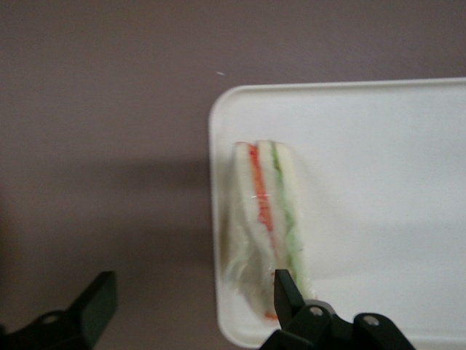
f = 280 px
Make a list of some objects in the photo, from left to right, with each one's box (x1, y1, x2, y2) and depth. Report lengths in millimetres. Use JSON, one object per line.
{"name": "white tray", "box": [210, 78, 466, 350], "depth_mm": 268}
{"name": "wrapped sandwich", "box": [226, 141, 315, 319], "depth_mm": 212}

